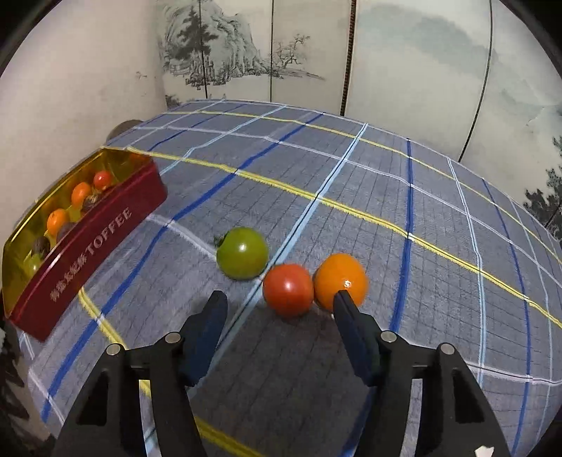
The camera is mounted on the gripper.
If the green tomato at (242, 252) were nudged slightly leftward in the image, would it get farther sideways from the round orange fruit at (339, 281)? Format: JSON
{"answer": "yes"}
Would the left-right distance between the round orange fruit at (339, 281) and the green tomato at (242, 252) start shrinking if the round orange fruit at (339, 281) rolled toward the right of the picture? Format: JSON
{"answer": "no"}
